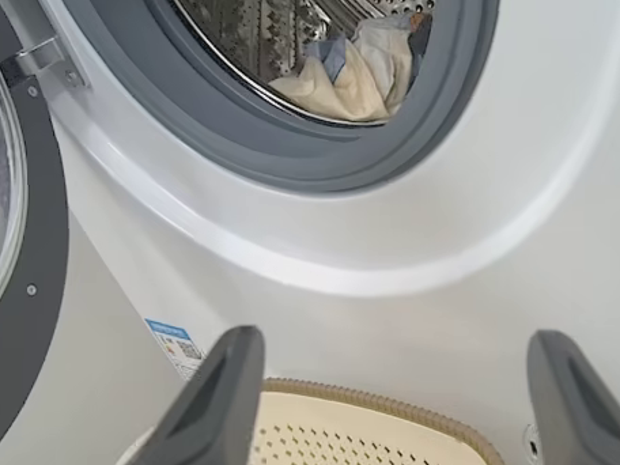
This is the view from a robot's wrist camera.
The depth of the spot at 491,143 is thirty-five centimetres.
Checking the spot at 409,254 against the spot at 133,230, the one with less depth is the spot at 409,254.
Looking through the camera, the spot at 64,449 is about seventy-seven centimetres away.
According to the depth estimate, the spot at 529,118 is thirty-three centimetres from the camera.
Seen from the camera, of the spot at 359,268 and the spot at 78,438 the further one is the spot at 78,438.
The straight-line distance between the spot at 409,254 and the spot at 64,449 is fifty-three centimetres.
